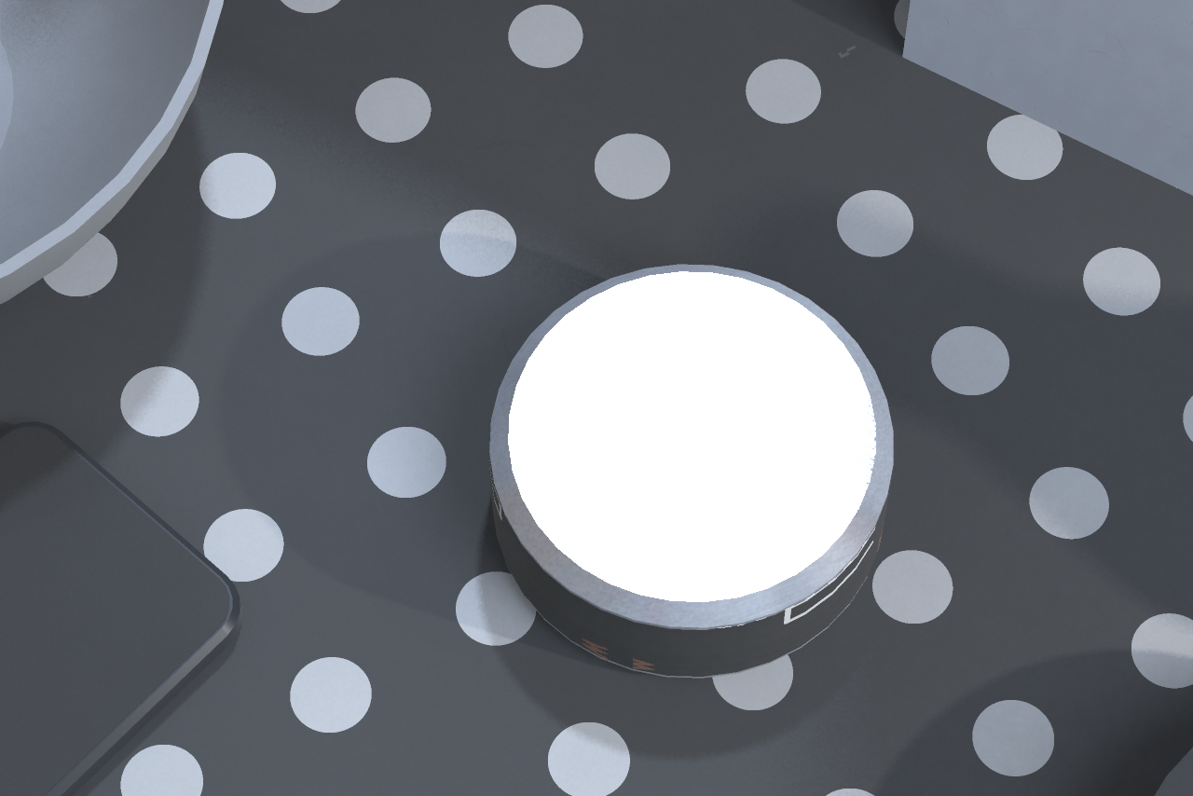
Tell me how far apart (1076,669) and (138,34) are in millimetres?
252

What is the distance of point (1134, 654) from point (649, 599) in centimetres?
11.0

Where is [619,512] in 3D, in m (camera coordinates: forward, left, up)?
(0.783, -0.005, -0.024)

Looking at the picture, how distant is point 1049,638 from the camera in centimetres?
80.9

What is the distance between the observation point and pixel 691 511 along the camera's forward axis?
2.570ft

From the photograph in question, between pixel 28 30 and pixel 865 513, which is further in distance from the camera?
pixel 28 30

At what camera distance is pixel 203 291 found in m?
0.846

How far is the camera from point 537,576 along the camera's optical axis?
2.590 feet

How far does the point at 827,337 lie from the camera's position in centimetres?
80.2

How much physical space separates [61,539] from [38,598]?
0.014m

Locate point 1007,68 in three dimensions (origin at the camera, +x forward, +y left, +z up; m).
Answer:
(0.855, -0.093, 0.074)

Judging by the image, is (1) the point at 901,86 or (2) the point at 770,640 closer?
(2) the point at 770,640

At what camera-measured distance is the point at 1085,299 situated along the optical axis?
0.846 m

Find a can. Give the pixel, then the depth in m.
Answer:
(690, 470), 0.788 m

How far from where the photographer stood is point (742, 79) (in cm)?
87.1

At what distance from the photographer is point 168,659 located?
79.7 cm

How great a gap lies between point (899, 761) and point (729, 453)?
0.075 m
